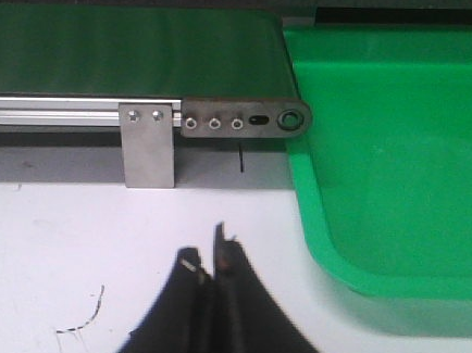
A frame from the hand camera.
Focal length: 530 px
Q1. Side offset from my fingertips to the green bin at (421, 163)?
A: left 15.5 cm
B: right 15.5 cm
A1. B: right 15.5 cm

